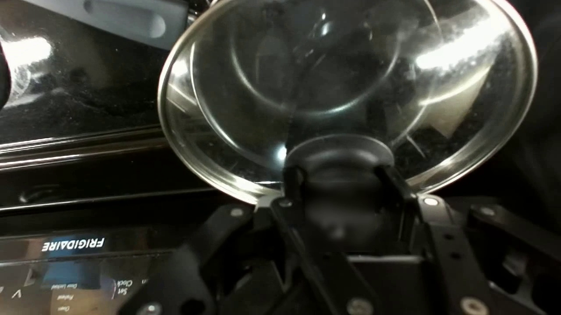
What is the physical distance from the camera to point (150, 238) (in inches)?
11.08

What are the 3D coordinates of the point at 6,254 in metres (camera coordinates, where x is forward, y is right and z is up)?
(0.302, -0.259, -0.091)

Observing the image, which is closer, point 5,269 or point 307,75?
point 307,75

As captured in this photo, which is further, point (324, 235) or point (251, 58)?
point (251, 58)

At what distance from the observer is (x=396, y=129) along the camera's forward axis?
20.4 cm

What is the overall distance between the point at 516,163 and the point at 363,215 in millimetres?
178

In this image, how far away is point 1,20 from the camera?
1.072ft

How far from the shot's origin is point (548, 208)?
22.3cm

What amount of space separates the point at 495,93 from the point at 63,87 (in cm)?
42.6

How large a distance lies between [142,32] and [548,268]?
25.6cm

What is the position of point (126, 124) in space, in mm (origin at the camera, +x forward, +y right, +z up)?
(408, -197, 43)

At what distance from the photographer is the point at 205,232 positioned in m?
0.108

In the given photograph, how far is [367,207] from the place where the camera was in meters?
0.152

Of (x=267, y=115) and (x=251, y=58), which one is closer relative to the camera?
(x=251, y=58)

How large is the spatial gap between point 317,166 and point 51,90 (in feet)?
1.226

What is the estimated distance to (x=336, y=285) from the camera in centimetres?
7.6

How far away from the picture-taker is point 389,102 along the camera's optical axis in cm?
19.3

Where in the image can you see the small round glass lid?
[324, 83]
